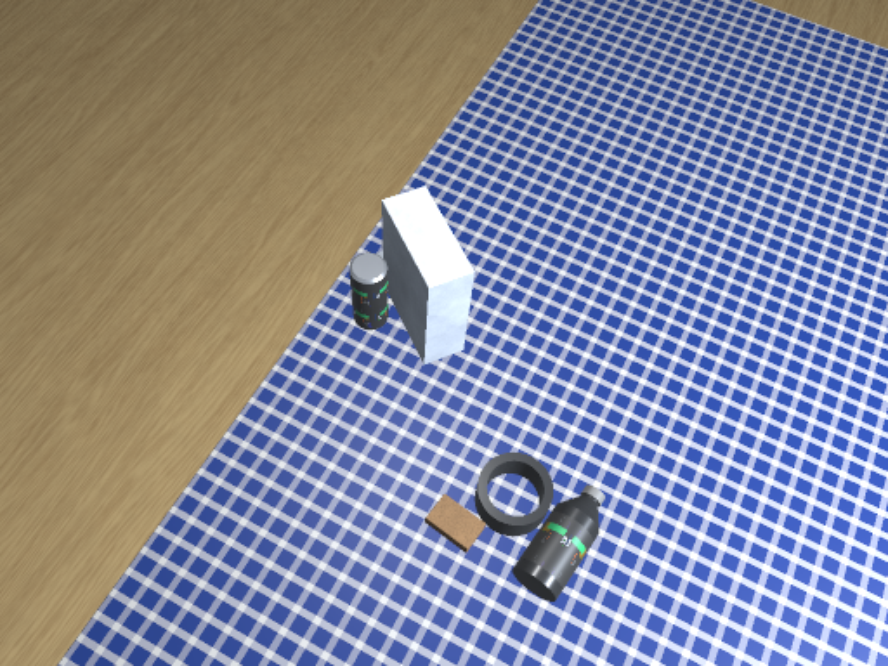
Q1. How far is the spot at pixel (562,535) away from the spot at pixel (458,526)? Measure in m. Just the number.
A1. 0.137

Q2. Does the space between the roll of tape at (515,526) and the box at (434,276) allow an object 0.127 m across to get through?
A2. yes

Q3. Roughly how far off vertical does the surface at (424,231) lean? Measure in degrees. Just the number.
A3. 90

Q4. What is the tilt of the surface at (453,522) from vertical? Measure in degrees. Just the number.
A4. 89

